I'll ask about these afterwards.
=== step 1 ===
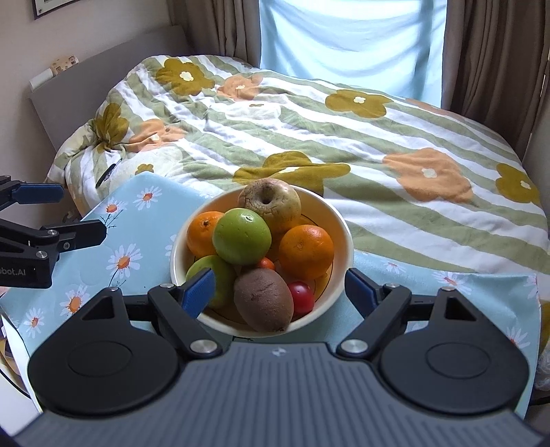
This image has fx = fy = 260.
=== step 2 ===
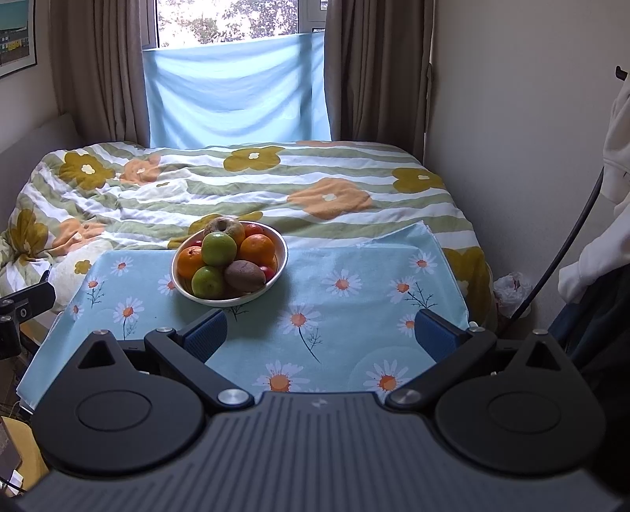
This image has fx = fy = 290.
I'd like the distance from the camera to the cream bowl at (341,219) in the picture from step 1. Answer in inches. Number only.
11
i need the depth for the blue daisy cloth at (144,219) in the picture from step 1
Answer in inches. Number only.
14
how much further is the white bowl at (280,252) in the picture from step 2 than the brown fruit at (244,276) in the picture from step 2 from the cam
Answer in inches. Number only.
3
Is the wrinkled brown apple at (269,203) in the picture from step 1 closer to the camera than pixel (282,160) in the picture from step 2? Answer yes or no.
Yes.
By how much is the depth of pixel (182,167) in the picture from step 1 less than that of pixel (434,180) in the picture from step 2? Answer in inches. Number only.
14
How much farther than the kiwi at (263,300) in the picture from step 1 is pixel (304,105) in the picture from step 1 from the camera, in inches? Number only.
30
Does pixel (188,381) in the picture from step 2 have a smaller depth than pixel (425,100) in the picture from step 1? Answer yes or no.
Yes.
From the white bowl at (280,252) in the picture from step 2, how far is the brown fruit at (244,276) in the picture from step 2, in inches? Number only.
4
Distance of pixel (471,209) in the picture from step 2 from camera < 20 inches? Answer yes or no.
No.
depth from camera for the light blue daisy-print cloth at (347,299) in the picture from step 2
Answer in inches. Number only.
17
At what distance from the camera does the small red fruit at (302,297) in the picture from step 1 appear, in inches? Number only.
9
